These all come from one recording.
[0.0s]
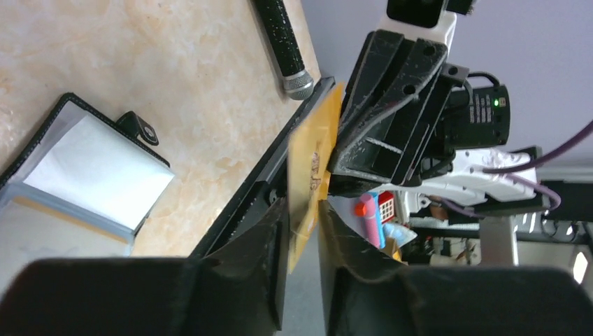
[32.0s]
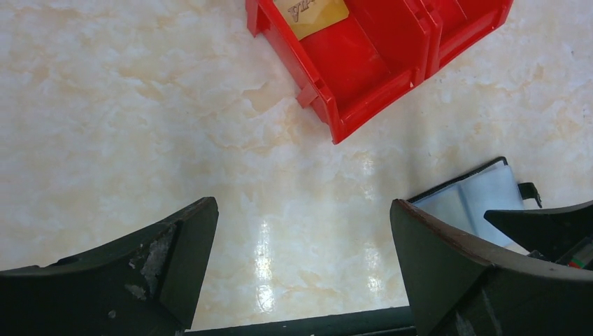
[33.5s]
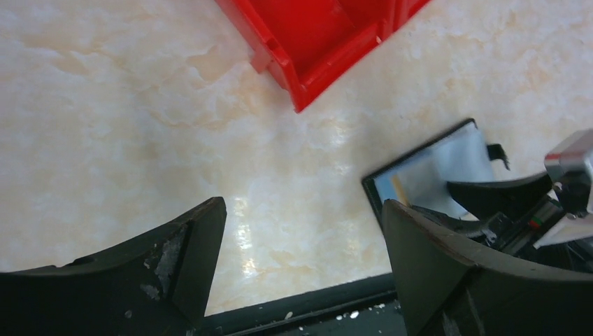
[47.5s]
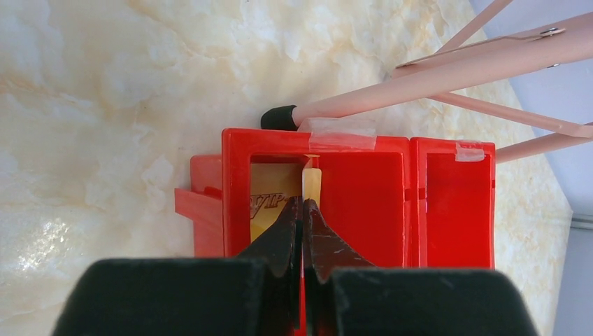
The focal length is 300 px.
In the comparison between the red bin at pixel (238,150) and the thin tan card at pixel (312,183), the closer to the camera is the red bin.
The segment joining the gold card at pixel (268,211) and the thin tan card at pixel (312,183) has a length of 4.1 centimeters.
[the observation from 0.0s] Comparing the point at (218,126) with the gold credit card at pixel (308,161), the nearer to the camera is the gold credit card at pixel (308,161).
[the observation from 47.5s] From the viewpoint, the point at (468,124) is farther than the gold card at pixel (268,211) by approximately 18.4 centimeters.
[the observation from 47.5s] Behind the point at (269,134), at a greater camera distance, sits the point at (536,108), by 37.8 centimeters.
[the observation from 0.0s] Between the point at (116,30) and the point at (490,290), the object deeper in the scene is the point at (116,30).
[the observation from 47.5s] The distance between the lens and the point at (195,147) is 18.5 centimeters.
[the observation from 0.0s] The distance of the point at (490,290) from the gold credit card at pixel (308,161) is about 9.7 centimeters.
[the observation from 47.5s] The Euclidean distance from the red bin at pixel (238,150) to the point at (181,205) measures 7.1 centimeters.
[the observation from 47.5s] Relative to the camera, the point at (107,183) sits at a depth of 15.8 centimeters.
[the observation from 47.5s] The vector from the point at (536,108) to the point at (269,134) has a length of 56.2 centimeters.
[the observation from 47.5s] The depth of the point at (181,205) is 16.6 centimeters.
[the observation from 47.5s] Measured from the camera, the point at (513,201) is 48.5 centimeters away.
